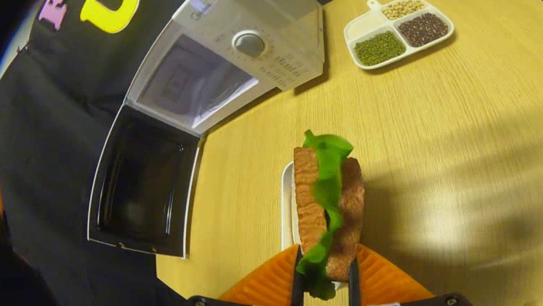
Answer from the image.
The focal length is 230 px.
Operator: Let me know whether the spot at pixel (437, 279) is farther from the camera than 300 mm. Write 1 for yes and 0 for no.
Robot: 0
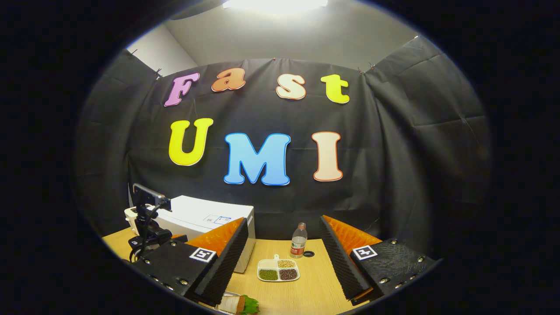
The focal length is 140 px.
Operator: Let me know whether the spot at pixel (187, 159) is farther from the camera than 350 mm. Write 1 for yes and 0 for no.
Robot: 1
